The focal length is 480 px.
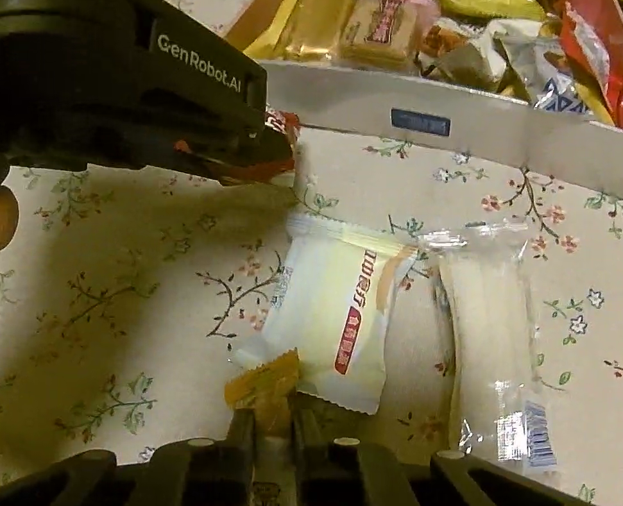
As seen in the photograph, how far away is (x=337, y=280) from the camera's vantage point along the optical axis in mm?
203

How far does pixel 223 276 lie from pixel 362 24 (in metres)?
0.145

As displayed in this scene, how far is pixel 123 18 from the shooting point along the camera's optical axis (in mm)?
79

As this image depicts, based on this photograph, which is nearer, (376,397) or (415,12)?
(376,397)

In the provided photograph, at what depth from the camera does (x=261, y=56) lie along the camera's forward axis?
26.7cm

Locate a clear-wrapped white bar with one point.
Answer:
[487, 326]

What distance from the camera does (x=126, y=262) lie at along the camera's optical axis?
0.777ft

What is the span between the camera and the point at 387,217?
23.2cm

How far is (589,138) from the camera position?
0.660ft

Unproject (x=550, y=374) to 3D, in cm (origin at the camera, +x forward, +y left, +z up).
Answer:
(17.9, -10.2, -4.8)

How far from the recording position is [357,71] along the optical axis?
227 mm

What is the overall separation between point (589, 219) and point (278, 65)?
0.590 feet

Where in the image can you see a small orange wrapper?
(265, 386)

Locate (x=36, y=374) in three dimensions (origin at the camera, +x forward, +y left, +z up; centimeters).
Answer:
(20.6, 13.8, -5.9)

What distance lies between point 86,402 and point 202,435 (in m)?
0.061

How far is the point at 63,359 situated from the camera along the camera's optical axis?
20.9 cm

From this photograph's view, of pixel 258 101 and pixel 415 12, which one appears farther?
pixel 415 12

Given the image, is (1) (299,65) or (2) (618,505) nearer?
(2) (618,505)

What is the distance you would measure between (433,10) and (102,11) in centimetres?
20.7

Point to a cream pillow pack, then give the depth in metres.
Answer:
(337,319), 0.196 metres
